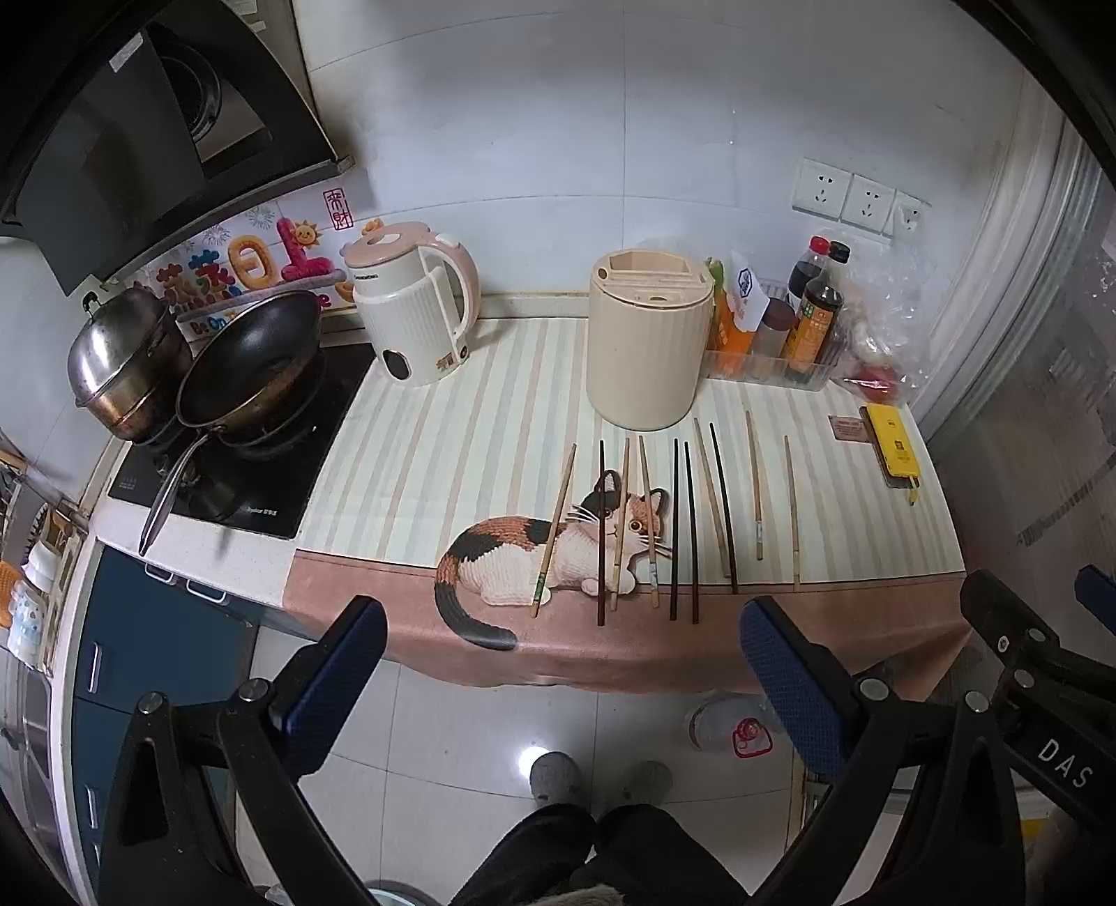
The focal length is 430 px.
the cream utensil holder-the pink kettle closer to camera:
The cream utensil holder.
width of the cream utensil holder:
15 centimeters.
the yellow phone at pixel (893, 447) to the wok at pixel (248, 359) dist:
111 centimeters.
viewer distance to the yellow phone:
52 centimeters.
